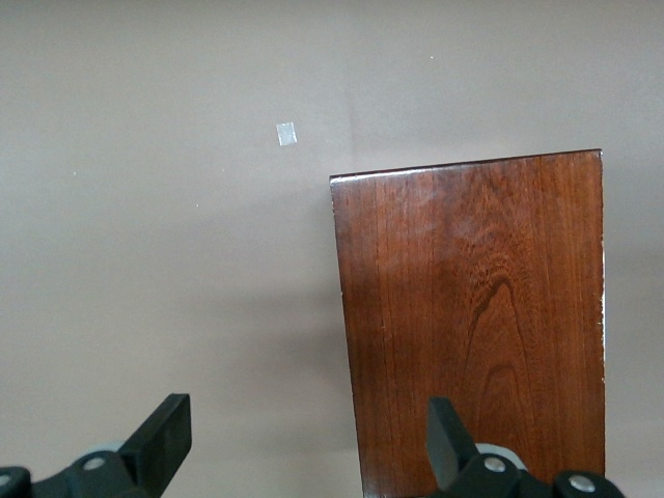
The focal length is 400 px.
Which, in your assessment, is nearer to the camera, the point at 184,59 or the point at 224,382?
the point at 184,59

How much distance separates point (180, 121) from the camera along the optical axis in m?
0.572

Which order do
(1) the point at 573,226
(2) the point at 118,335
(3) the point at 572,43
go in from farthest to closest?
1. (2) the point at 118,335
2. (3) the point at 572,43
3. (1) the point at 573,226

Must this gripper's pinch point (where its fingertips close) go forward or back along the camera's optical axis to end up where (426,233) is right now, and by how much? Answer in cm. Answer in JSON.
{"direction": "forward", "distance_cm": 21.8}

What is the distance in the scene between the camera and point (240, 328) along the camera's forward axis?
0.614 metres

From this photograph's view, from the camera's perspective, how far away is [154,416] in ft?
0.433

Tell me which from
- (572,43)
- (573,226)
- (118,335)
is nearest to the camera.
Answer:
(573,226)

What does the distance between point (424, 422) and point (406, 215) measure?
0.699ft

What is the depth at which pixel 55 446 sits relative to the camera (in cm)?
64.1

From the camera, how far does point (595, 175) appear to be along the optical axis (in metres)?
0.375

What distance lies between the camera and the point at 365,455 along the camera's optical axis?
0.416m

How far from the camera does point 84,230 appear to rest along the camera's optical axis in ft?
1.947

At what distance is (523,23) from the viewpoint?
55.3 cm

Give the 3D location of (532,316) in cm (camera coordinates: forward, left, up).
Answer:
(39.4, -19.5, -6.3)

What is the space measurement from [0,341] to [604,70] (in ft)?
3.221

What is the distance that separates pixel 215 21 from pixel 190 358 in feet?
1.616

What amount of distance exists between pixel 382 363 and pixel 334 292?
217 mm

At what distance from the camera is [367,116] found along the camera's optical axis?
0.570 metres

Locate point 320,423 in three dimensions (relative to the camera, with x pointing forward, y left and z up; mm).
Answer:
(635, 24, -270)

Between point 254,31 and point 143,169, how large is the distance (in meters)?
0.251

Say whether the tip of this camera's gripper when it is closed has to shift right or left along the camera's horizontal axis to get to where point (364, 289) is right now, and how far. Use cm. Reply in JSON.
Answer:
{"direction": "right", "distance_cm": 3.9}

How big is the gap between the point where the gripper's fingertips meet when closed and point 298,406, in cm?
50.2

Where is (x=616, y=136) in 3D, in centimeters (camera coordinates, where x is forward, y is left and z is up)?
(57.4, -40.5, 16.9)

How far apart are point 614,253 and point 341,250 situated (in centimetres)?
46.5

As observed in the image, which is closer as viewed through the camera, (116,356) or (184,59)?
(184,59)

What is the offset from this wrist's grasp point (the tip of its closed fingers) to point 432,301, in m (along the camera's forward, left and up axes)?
(0.227, -0.105, 0.016)
